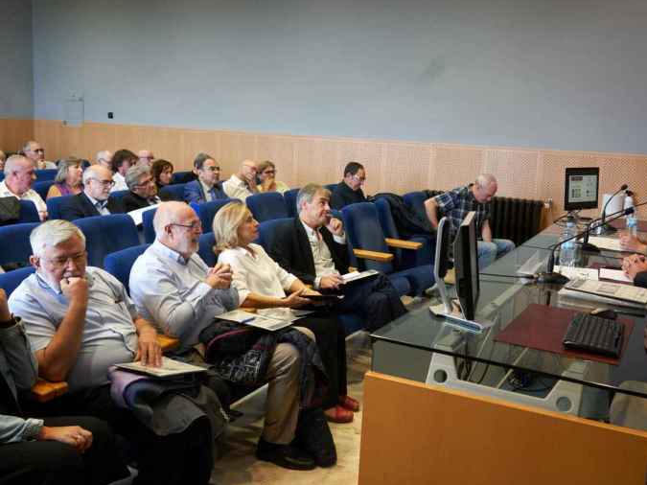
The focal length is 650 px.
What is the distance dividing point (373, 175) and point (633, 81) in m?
3.22

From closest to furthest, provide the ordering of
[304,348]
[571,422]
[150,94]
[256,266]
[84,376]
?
1. [571,422]
2. [84,376]
3. [304,348]
4. [256,266]
5. [150,94]

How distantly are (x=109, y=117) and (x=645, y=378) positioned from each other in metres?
10.4

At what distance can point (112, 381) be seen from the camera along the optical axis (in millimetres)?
2376

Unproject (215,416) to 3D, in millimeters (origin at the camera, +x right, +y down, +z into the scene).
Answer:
(-395, 639, 2424)

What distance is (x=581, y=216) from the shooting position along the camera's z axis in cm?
638

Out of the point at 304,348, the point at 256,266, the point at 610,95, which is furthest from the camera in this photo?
the point at 610,95

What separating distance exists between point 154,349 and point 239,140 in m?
7.21

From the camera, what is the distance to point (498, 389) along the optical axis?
192cm

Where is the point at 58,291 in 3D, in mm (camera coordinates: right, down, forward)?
(-946, 177, 2409)

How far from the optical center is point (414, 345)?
1975 millimetres

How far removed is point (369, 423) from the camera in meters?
2.00

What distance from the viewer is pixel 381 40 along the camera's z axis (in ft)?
26.4

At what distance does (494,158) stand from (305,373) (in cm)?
527

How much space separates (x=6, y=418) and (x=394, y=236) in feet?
11.8

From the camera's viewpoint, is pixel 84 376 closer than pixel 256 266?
Yes

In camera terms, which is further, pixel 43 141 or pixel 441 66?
pixel 43 141

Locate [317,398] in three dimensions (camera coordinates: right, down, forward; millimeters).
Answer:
(-23, 697, 2921)

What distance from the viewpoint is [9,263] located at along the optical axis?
347 centimetres

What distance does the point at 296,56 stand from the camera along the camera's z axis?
8.76 meters

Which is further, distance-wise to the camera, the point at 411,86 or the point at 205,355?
the point at 411,86

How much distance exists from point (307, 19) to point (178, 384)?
23.4 feet

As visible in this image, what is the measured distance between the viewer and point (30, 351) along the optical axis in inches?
84.8
